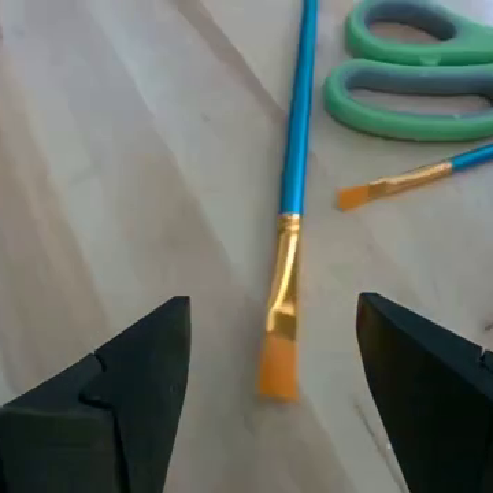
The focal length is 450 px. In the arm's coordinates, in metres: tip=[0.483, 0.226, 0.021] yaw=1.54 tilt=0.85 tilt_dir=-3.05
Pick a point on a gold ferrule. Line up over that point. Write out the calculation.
Gold ferrule: at (281, 321)
Where the gripper would land: (288, 342)
Gap right in the picture ~ -0.001 m
Gap up in the picture ~ 0.006 m
Picture right, in the arm's axes = (cos(yaw), sin(yaw)) = (cos(1.54), sin(1.54)) = (0.031, 1.000)
Picture up, in the arm's axes = (-sin(yaw), cos(yaw)) = (-1.000, 0.031)
Move = gap right * picture right + gap up * picture up = -0.001 * (0.031, 1.000) + 0.006 * (-1.000, 0.031) = (-0.006, -0.001) m
Goal = tip + move = (0.483, 0.226) + (-0.006, -0.001) = (0.477, 0.225) m
Length of the move = sqrt((-0.006)**2 + (-0.001)**2) = 0.006 m
Lined up already (within 0.02 m)? 0.006 < 0.02, so yes
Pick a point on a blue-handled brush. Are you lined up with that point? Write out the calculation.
Blue-handled brush: at (278, 388)
Where the gripper would land: (288, 342)
Gap right in the picture ~ -0.003 m
Gap up in the picture ~ -0.013 m
Picture right, in the arm's axes = (cos(yaw), sin(yaw)) = (cos(1.54), sin(1.54)) = (0.031, 1.000)
Picture up, in the arm's axes = (-sin(yaw), cos(yaw)) = (-1.000, 0.031)
Move = gap right * picture right + gap up * picture up = -0.003 * (0.031, 1.000) + (-0.013) * (-1.000, 0.031) = (0.013, -0.003) m
Goal = tip + move = (0.483, 0.226) + (0.013, -0.003) = (0.496, 0.223) m
Length of the move = sqrt(0.013**2 + (-0.003)**2) = 0.013 m
Lined up (within 0.02 m)? 0.013 < 0.02, so yes
